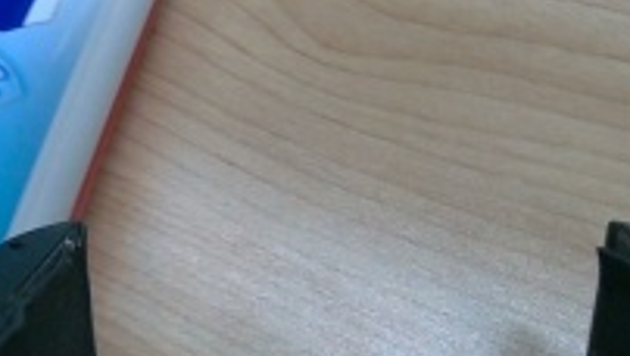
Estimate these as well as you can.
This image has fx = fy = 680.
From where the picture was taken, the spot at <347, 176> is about 0.138 m away.
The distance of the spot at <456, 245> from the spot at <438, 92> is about 0.035 m.
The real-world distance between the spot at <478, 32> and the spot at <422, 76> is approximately 0.018 m.
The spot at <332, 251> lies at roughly 0.130 m from the camera.
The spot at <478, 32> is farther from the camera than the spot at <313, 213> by 0.020 m.
